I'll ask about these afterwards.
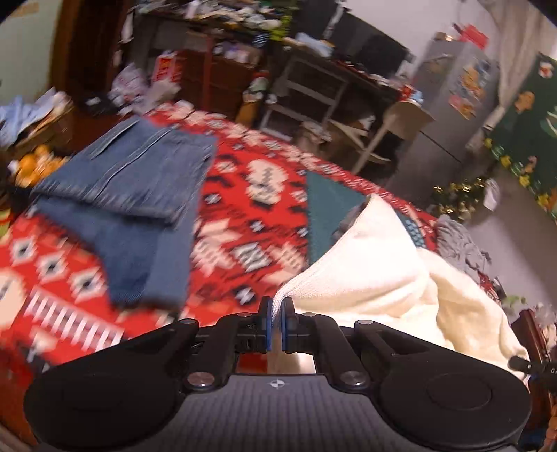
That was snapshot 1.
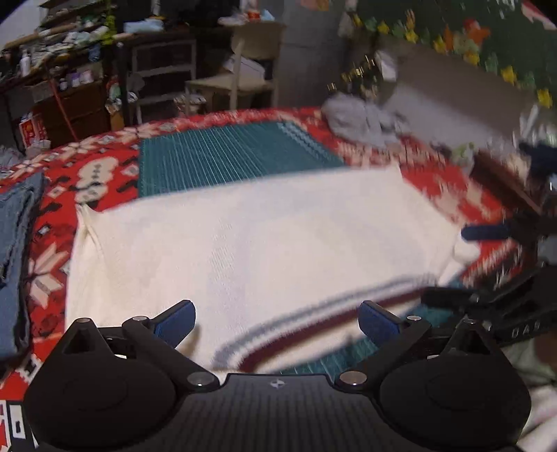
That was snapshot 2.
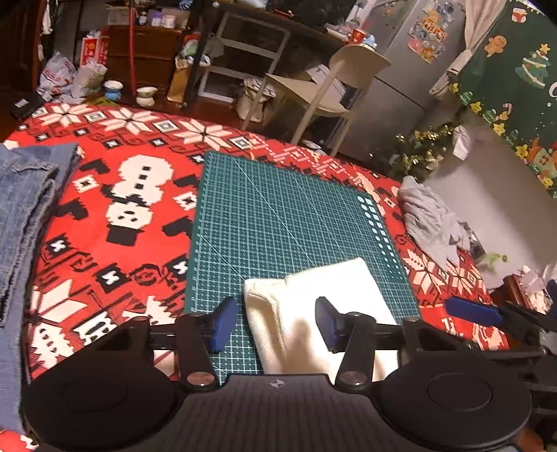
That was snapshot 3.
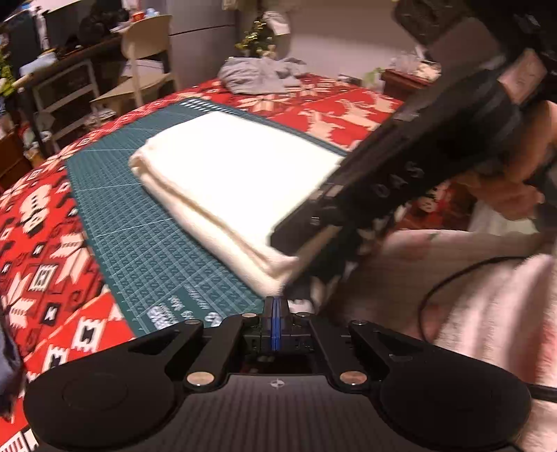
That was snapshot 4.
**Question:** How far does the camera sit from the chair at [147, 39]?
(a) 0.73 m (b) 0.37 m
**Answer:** a

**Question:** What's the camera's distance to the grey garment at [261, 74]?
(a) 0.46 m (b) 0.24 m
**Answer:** a

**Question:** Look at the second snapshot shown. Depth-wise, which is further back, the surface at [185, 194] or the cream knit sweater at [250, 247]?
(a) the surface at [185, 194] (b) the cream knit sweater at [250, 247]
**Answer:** a

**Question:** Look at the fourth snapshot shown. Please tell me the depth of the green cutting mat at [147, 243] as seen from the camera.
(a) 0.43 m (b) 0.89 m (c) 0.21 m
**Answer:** c

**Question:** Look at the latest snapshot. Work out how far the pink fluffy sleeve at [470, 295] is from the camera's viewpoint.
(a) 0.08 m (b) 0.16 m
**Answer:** b

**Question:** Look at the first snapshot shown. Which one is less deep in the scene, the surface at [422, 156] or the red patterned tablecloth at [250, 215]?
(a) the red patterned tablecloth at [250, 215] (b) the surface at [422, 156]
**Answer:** a

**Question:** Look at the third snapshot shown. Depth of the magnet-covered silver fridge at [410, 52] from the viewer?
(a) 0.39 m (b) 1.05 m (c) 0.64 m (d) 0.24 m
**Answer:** b

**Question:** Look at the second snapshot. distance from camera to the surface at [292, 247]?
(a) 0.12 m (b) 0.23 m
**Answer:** b

